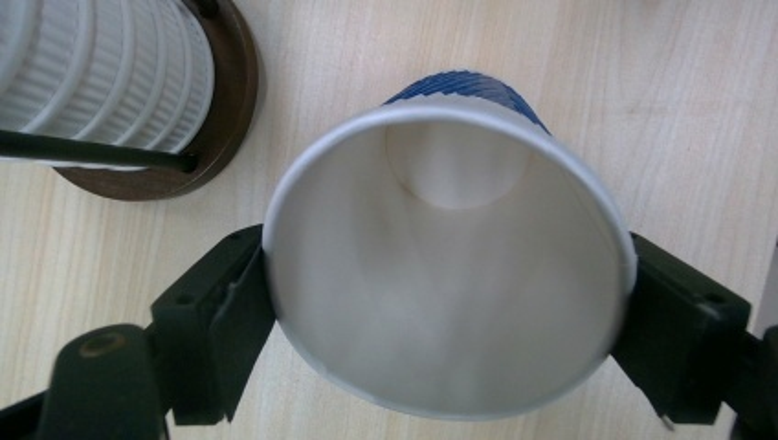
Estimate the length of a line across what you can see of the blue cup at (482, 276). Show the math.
Real size ≈ 7.3 cm
Opposite edges: (282, 176), (614, 342)
Size in pixels = sqrt((614 - 282)^2 + (342 - 176)^2) = 371 px
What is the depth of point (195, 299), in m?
0.063
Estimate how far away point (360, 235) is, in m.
0.111
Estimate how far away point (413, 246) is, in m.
0.126
